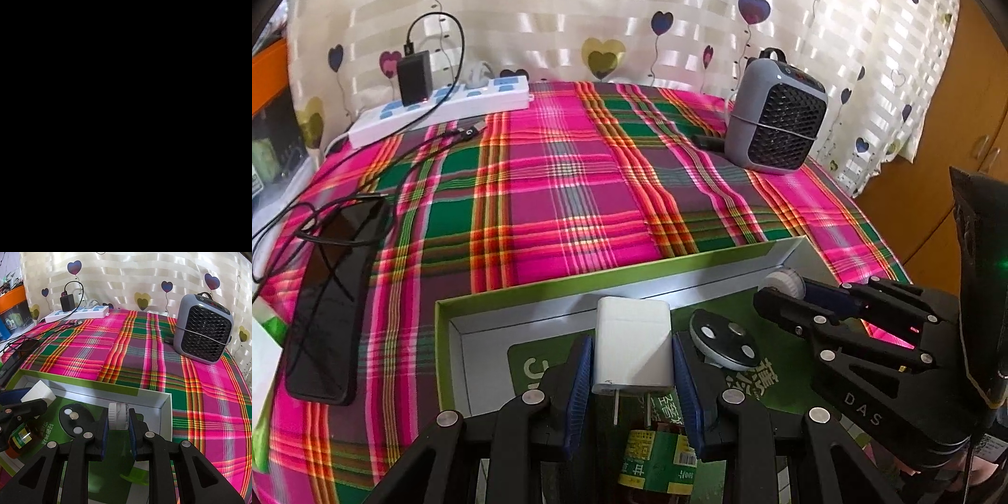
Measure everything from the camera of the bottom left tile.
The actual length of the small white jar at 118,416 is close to 1 inch.
